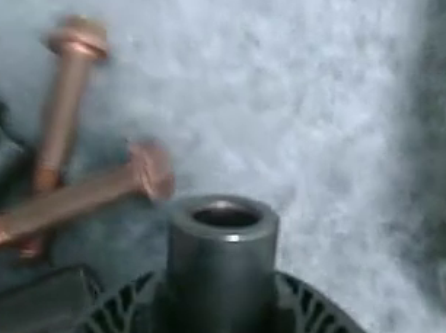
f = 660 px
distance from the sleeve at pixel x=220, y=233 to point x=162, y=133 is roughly 9.5 cm
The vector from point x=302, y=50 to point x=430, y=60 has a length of 4.0 cm.
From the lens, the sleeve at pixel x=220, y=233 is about 10.9 cm away.
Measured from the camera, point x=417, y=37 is 20.3 cm away.
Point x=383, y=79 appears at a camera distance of 19.9 cm.
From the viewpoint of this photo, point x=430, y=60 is 20.0 cm away.
